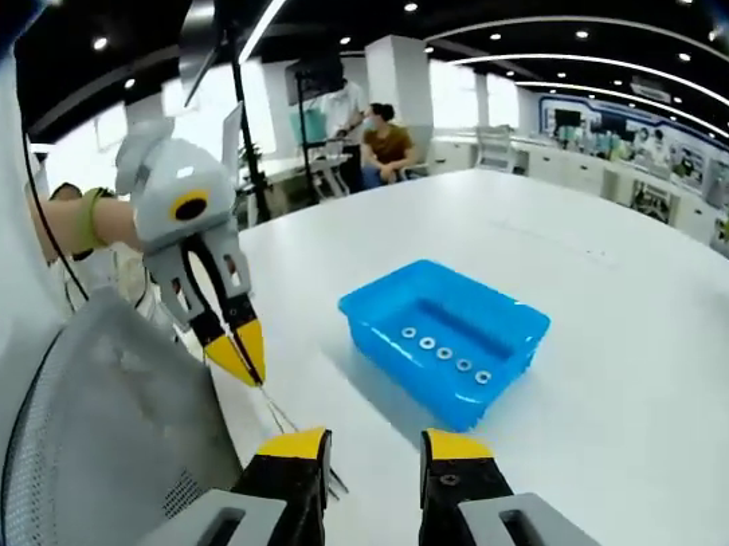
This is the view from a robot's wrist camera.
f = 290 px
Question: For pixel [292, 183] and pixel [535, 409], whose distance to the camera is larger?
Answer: pixel [292, 183]

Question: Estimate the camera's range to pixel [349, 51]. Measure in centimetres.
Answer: 360.5

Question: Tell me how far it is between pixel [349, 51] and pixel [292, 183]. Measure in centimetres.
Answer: 296.3

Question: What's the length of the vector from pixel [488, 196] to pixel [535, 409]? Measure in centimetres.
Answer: 65.8

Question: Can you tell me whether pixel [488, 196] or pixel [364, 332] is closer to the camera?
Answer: pixel [364, 332]

